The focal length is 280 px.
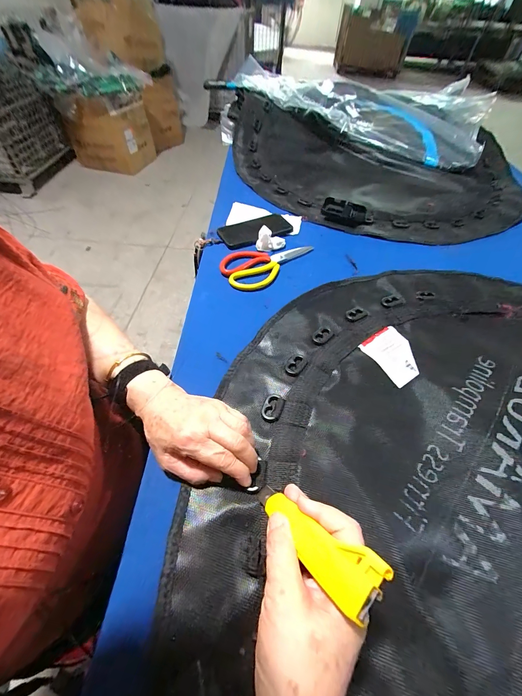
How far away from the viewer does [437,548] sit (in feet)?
0.960

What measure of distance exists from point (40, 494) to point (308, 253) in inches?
23.13

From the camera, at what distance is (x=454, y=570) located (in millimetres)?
281

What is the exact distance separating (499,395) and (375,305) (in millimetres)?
231

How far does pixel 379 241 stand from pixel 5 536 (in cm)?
77.0

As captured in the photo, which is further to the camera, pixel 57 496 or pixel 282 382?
pixel 282 382

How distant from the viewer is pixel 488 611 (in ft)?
0.860

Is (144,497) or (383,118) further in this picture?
(383,118)

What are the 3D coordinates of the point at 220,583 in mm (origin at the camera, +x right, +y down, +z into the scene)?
(-39, 225, 269)

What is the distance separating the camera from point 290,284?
2.041ft

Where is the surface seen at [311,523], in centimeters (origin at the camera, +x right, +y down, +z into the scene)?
(4.2, 14.7, 23.5)

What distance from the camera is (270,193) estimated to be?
0.812 metres

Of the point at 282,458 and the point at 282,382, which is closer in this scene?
the point at 282,458

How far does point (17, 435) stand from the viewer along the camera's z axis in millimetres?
206

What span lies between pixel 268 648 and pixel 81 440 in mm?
209

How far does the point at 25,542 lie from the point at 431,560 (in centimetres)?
35.9

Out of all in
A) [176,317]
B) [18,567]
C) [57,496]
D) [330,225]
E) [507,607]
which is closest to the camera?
[18,567]

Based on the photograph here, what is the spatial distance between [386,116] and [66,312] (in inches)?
56.86

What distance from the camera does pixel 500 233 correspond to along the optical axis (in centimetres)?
70.6

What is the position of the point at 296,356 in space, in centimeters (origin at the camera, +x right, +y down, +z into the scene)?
(5.6, 1.2, 43.8)

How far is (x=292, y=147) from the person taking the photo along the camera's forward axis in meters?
0.932

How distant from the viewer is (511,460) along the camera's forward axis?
13.53 inches

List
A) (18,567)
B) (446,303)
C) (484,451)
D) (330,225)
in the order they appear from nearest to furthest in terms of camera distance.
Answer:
(18,567) → (484,451) → (446,303) → (330,225)
